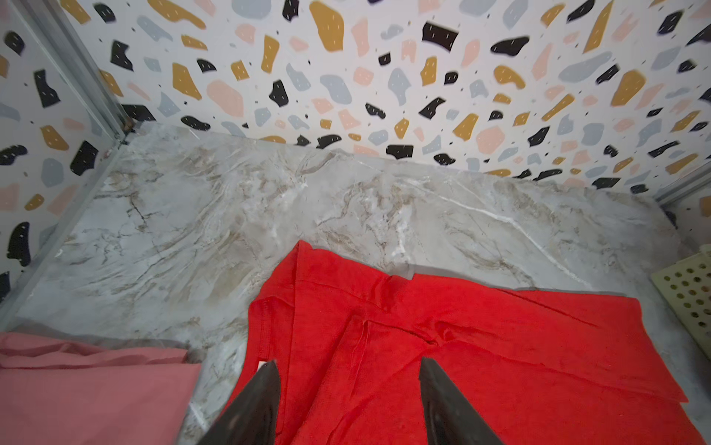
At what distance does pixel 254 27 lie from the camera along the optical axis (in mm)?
350

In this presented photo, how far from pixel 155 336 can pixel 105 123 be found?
36.8cm

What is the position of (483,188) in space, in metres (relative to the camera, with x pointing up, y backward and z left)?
(0.084, -0.505, -0.268)

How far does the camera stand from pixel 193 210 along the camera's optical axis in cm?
37.7

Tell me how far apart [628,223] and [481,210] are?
1.125 feet

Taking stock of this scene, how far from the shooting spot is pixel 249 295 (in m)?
0.331

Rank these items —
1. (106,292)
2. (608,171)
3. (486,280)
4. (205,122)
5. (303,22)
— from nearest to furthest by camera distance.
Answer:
(106,292)
(303,22)
(486,280)
(205,122)
(608,171)

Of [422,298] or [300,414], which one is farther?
[422,298]

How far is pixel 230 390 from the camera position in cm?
27.6

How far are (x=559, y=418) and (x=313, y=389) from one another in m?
0.314

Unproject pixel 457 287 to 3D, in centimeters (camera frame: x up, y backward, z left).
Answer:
(-7.8, -38.1, -16.2)

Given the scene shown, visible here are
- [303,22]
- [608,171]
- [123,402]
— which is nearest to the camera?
[123,402]

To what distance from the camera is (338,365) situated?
30.4cm

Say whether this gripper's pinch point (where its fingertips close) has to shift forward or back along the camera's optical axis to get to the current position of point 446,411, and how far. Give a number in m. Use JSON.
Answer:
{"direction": "back", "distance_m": 0.027}

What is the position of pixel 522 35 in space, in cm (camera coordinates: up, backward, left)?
(26.4, -35.8, -24.6)

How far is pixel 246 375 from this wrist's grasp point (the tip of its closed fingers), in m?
0.245

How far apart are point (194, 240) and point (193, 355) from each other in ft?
0.474

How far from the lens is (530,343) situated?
357 mm

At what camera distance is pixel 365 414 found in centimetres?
28.6

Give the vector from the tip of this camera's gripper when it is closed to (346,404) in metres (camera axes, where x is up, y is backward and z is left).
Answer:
(-0.133, -0.193, 0.004)

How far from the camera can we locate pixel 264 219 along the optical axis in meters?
0.389

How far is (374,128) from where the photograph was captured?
478 mm

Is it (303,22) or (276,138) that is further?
(276,138)

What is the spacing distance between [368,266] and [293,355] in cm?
15.0

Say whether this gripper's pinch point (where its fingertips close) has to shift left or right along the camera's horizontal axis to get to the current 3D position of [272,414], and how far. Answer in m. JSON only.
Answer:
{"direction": "left", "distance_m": 0.026}

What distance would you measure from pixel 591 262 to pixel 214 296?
2.069 ft

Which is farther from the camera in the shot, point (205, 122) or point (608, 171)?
point (608, 171)
